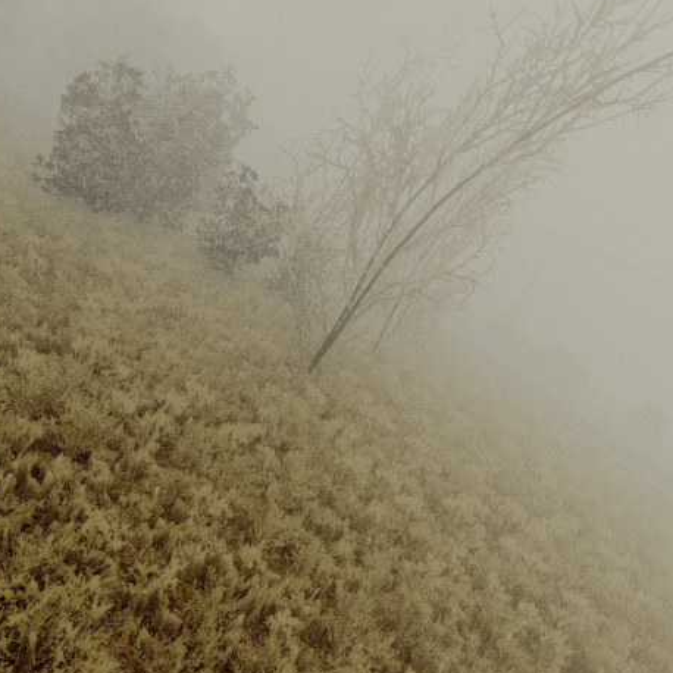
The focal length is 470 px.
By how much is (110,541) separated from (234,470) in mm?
2045

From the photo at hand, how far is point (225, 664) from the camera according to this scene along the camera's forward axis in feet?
14.7

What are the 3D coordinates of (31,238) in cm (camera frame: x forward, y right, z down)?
(992, -654, -212)

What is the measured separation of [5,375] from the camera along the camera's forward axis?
20.7 feet

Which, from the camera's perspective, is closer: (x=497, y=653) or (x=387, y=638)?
(x=387, y=638)

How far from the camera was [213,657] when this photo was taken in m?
4.03

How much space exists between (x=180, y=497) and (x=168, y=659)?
82.7 inches

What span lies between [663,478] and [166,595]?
25.2 meters

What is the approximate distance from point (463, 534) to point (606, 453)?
17538 millimetres

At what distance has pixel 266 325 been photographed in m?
13.2

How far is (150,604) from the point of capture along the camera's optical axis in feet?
14.8

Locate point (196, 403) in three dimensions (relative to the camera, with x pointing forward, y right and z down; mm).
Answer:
(7721, -2285, 1059)

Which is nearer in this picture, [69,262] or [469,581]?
[469,581]

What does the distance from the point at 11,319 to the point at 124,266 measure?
4521 mm

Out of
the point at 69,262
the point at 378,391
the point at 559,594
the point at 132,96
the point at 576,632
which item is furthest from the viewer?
the point at 132,96

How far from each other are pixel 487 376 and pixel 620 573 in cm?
1541

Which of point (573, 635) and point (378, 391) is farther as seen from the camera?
point (378, 391)

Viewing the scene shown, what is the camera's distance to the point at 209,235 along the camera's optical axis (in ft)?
52.7

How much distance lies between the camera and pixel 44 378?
5.77 meters

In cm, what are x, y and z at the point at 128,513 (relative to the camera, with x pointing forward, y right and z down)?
(526, -227, 191)

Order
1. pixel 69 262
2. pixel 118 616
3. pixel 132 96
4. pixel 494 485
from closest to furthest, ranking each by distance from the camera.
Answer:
pixel 118 616, pixel 69 262, pixel 494 485, pixel 132 96

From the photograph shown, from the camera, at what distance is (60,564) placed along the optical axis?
4.34m
